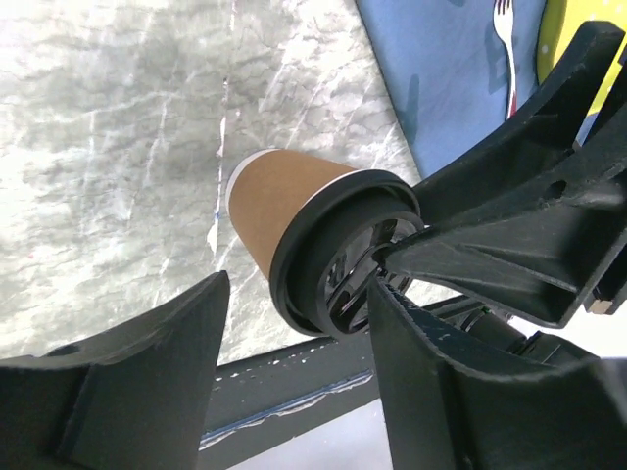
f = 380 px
**Question:** Which sits in front relative to the camera, the spot at (453, 77) or the spot at (274, 202)?
**Answer:** the spot at (274, 202)

**Question:** Which is further into the scene, the spot at (440, 25) or the spot at (181, 88)?
**Answer:** the spot at (440, 25)

**Question:** What's the depth to the spot at (447, 452)?
**Answer:** around 6.6 cm

**Question:** So how far is the spot at (453, 77) from the spot at (526, 47)?
**Answer:** around 9.6 cm

**Question:** what is distance of the spot at (170, 123) to the camera
**Answer:** around 20.4 cm

**Question:** what is distance of the spot at (526, 47) to the camera
**Answer:** around 32.7 cm

**Question:** How far apart, point to point, are the spot at (274, 202) and the spot at (447, 452)?
**Answer:** around 13.2 cm

**Question:** Give an estimate of the distance between the spot at (170, 123) and the spot at (181, 88).
**Answer:** around 1.9 cm

